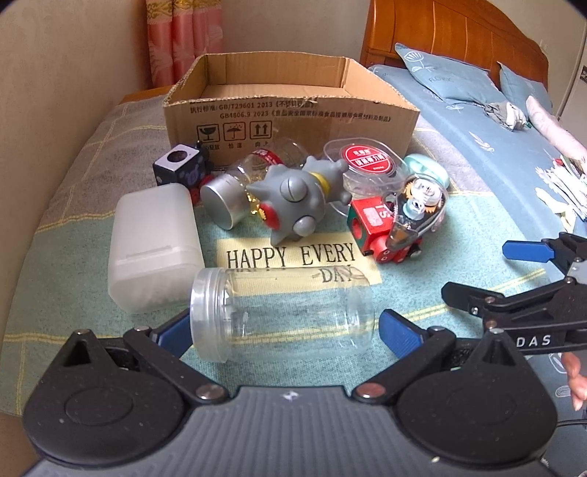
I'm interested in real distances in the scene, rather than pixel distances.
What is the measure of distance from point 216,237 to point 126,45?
0.590 m

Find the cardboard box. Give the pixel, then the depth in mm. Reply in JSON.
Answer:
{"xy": [290, 121], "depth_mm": 231}

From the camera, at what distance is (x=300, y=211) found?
185mm

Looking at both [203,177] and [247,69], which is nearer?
[203,177]

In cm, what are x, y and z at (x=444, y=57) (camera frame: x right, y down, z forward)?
(83.6, -101.9, 102.9)

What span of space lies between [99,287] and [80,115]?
316 mm

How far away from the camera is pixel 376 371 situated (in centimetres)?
15.2

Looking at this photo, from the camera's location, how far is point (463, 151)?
655 mm

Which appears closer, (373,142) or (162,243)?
(162,243)

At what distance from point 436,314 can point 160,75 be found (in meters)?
0.779

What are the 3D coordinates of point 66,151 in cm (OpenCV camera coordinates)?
(-31.0, -13.2, 26.9)

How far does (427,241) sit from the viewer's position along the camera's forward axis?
0.225 m

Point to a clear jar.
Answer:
(283,312)

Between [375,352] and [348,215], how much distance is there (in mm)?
111

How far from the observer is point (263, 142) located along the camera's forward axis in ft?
0.808

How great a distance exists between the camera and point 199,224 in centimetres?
22.0

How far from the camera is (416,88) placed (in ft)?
2.947

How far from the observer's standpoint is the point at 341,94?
1.324 feet

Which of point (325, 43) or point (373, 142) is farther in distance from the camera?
point (325, 43)
